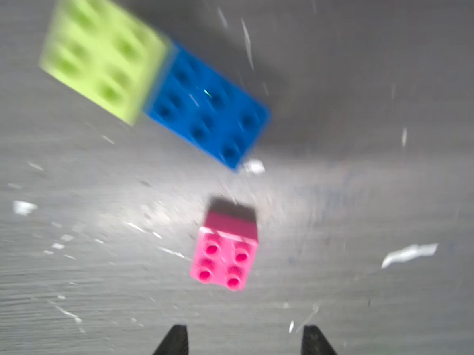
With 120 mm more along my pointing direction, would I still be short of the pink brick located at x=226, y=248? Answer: No
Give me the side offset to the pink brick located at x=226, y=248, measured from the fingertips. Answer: 14 mm to the left to line up with the pink brick located at x=226, y=248.
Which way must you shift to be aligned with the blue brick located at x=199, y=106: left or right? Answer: Hmm, left.
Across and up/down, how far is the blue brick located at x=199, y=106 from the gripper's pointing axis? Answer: In the gripper frame, pointing the fingers straight at the blue brick located at x=199, y=106 calls for a shift of 23 mm to the left and 64 mm up.
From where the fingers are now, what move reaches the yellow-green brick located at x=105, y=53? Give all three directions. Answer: About 50 mm to the left, 84 mm up and 37 mm forward.
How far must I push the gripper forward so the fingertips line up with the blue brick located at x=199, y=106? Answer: That'd be 55 mm.
